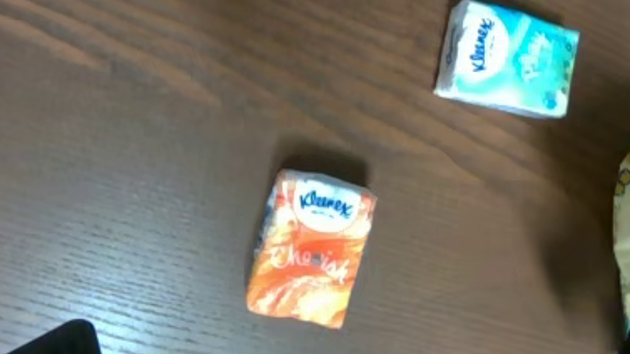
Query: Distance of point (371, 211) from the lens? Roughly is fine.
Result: The distance between the lens and point (371, 211) is 0.29 m.
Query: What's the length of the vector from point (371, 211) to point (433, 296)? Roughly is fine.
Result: The distance of point (371, 211) from point (433, 296) is about 0.08 m.
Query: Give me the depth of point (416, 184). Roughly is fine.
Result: The distance from the camera to point (416, 184) is 0.32 m.
